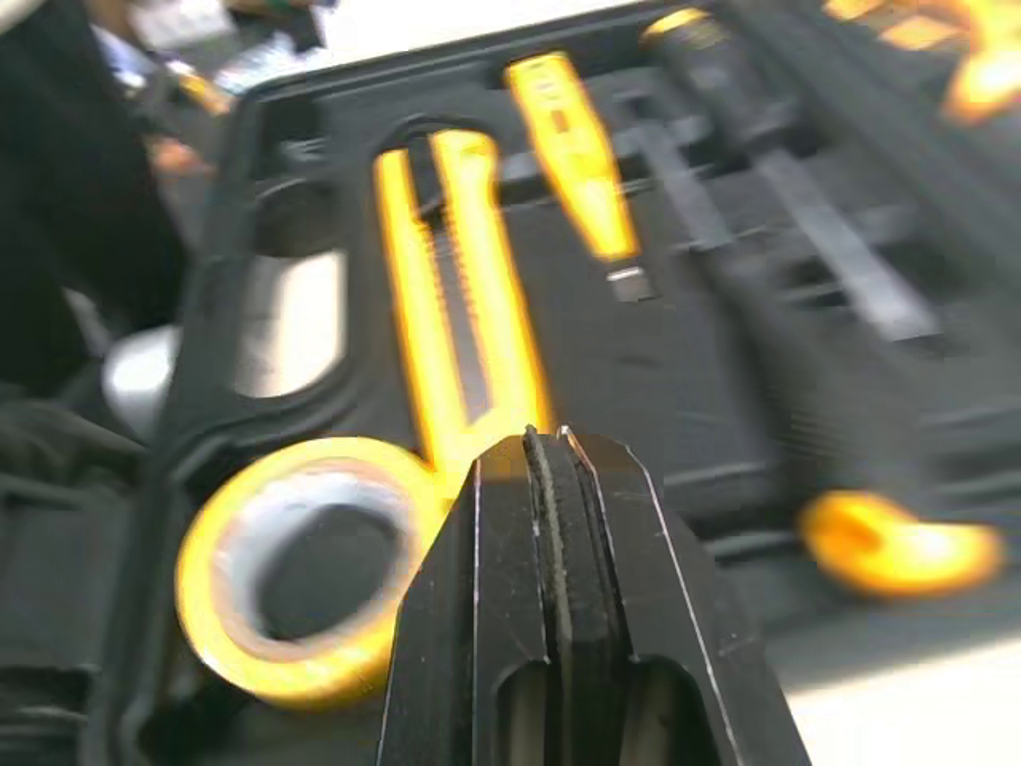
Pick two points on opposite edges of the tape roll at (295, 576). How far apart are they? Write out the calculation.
True size ≈ 4.8 cm
Edges: (251, 693), (349, 438)
Apparent size = √((349 - 251)² + (693 - 438)²) = 273 px
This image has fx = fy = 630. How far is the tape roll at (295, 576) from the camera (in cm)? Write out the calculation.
Depth = focal length × true size / apparent size = 630 × 4.8 / 273 = 11.1 cm
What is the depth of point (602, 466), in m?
0.075
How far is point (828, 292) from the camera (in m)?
0.142
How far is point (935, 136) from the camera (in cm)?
16.5
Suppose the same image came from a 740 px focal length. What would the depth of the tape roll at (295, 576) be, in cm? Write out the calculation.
Depth = focal length × true size / apparent size = 740 × 4.8 / 273 = 13.0 cm
